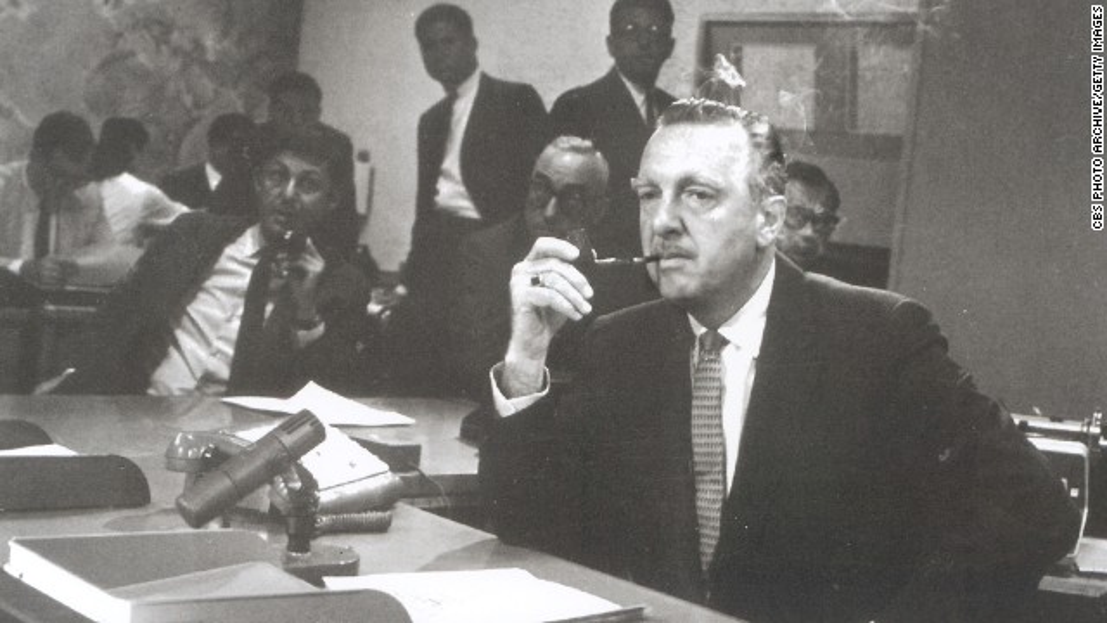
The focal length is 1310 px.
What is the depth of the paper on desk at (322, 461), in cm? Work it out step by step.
Opposite edges: (236, 433), (389, 472)
Real size across the line of sight ≈ 21.9 cm
Apparent size = √((389 - 236)² + (472 - 433)²) = 158 px
Depth = focal length · real size / apparent size = 1310 · 21.9 / 158 = 181.6 cm
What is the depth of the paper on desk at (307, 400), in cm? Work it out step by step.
Opposite edges: (223, 399), (415, 421)
Real size across the line of sight ≈ 40.3 cm
Apparent size = √((415 - 223)² + (421 - 399)²) = 193 px
Depth = focal length · real size / apparent size = 1310 · 40.3 / 193 = 273.5 cm
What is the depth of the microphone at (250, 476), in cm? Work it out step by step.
Opposite edges: (181, 516), (319, 419)
Real size across the line of sight ≈ 18.0 cm
Apparent size = √((319 - 181)² + (516 - 419)²) = 169 px
Depth = focal length · real size / apparent size = 1310 · 18.0 / 169 = 139.5 cm
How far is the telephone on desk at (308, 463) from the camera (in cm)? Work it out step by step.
Opposite edges: (174, 470), (398, 478)
Real size across the line of sight ≈ 30.1 cm
Apparent size = √((398 - 174)² + (478 - 470)²) = 224 px
Depth = focal length · real size / apparent size = 1310 · 30.1 / 224 = 176.0 cm
